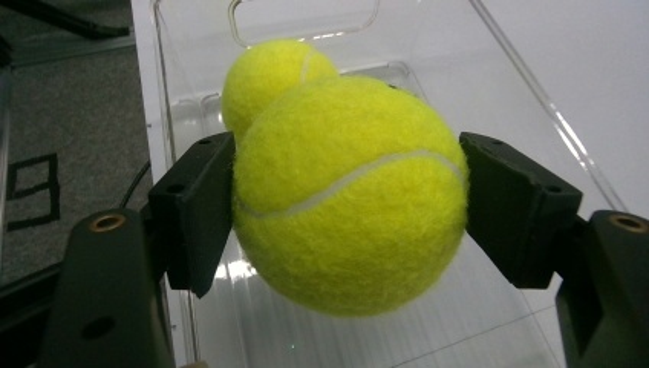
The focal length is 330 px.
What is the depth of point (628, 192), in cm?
21.4
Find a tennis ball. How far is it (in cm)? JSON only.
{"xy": [352, 172], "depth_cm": 6.1}
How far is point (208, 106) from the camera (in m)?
0.220
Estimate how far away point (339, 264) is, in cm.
6.4
